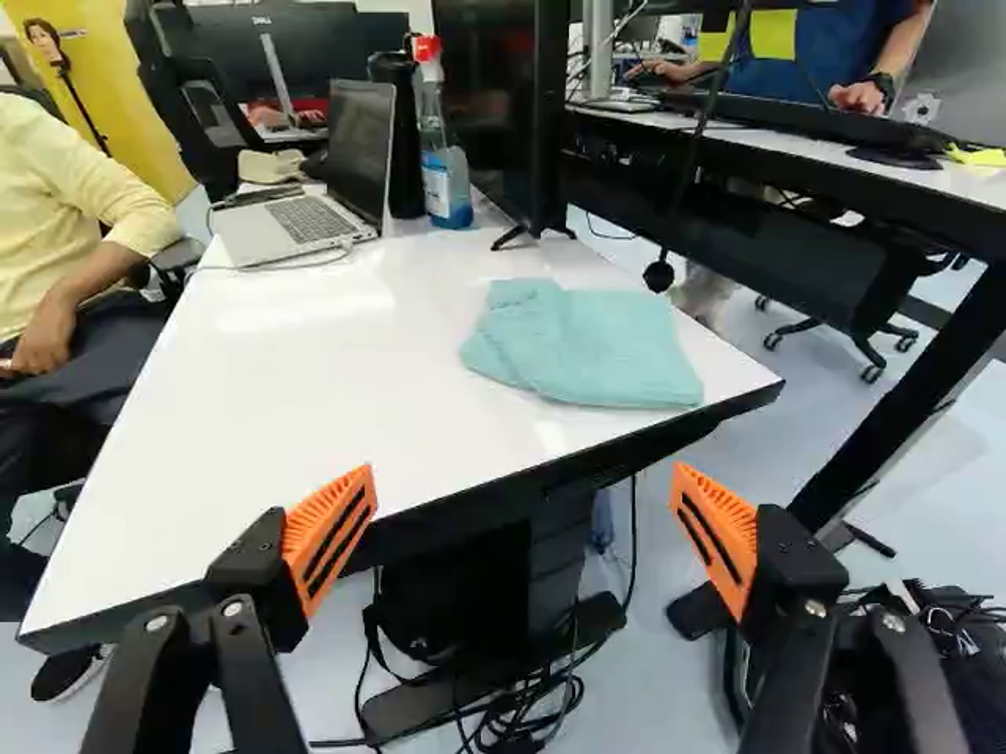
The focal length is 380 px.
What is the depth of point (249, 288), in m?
0.51
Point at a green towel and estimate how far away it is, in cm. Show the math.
Location: (574, 346)
Opposite edges: (476, 330), (685, 358)
Apparent span = √((685 - 476)² + (358 - 330)²) = 211 px
Physical span ≈ 21.9 cm
Depth = focal length · physical span / apparent span = 380 · 21.9 / 211 = 39.4 cm
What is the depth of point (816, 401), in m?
1.48
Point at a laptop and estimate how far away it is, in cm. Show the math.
Location: (285, 228)
Opposite edges: (265, 263), (394, 115)
Apparent span = √((394 - 265)² + (263 - 115)²) = 196 px
Physical span ≈ 30.9 cm
Depth = focal length · physical span / apparent span = 380 · 30.9 / 196 = 59.9 cm
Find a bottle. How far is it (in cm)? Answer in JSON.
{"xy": [445, 164], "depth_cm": 62.9}
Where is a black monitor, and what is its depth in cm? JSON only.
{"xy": [505, 46], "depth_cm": 49.5}
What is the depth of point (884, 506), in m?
1.12
